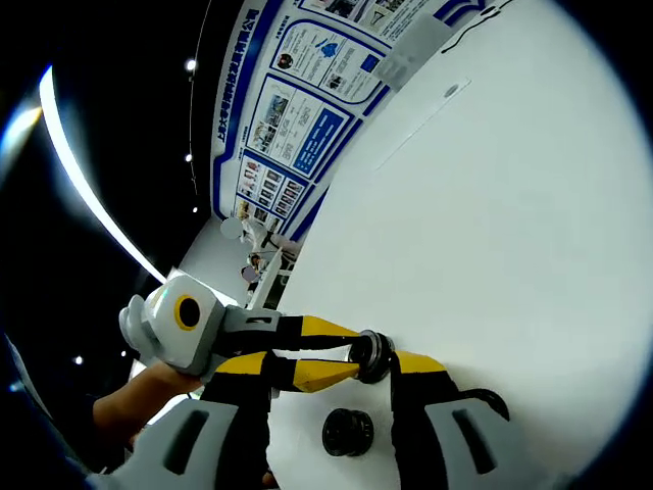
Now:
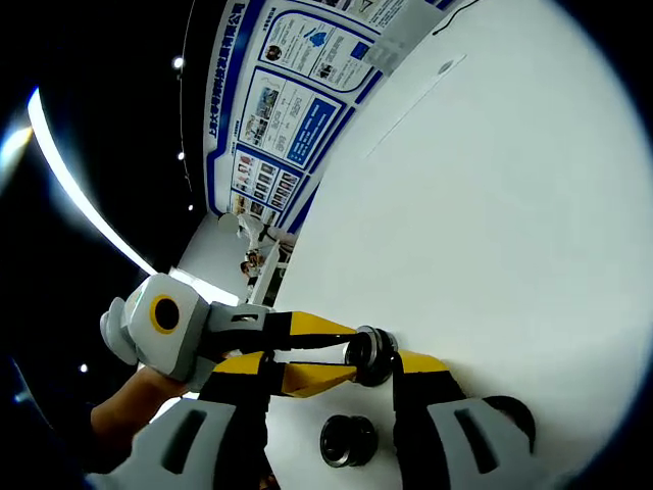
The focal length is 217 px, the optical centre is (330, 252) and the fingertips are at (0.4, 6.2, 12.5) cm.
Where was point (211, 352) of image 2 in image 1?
[225, 350]
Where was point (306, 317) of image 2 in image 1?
[315, 321]
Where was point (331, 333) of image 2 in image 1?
[337, 335]
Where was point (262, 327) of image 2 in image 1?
[276, 328]
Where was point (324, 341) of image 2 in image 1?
[331, 342]
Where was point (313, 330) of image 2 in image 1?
[322, 332]
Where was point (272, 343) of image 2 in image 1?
[284, 343]
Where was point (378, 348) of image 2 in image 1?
[377, 350]
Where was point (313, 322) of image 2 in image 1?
[322, 325]
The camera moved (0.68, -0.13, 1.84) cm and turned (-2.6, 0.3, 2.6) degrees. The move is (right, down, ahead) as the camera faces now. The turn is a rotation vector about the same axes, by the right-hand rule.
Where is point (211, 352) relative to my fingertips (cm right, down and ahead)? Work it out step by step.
In image 1: (225, 350)
Lens distortion: too large to triangulate
Estimated depth: about 15.0 cm
Right of the camera: about -10.1 cm
Down from the camera: about 8.5 cm
Offset = (right, down, depth) - fingertips = (-10.1, 8.5, 15.0) - (0.4, 6.2, 12.5) = (-10.5, 2.3, 2.5) cm
Would the fingertips close on that exact spot? no
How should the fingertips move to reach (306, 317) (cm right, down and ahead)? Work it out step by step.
In image 1: (315, 321)
Lens distortion: small
Without the rotation = (315, 321) rotated by (2.6, -0.3, -2.6) degrees = (317, 311)
Disparity in x = 317 - 306 = 11 px
Pixels from centre = 317 - 330 = -13 px
Depth = (focal length * move right - pixels from centre * move ahead) / disparity = (217 * 0.68 - (-13) * 1.84) / 11 = (147.56 - (-23.92)) / 11 = 171.48 / 11 = 15.6 cm
Right of the camera: about -1.8 cm
Down from the camera: about 4.9 cm
Offset = (right, down, depth) - fingertips = (-1.8, 4.9, 15.6) - (0.4, 6.2, 12.5) = (-2.2, -1.3, 3.1) cm
Would the fingertips close on that exact spot? no
